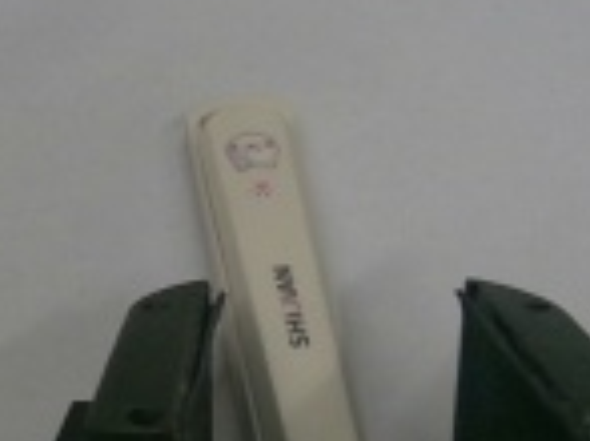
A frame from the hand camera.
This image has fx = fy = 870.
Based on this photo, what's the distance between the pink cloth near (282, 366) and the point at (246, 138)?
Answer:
not in the image
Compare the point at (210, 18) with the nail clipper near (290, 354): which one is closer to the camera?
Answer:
the nail clipper near (290, 354)
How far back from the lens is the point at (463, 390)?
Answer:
10 cm
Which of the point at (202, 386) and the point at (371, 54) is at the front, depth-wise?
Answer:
the point at (202, 386)
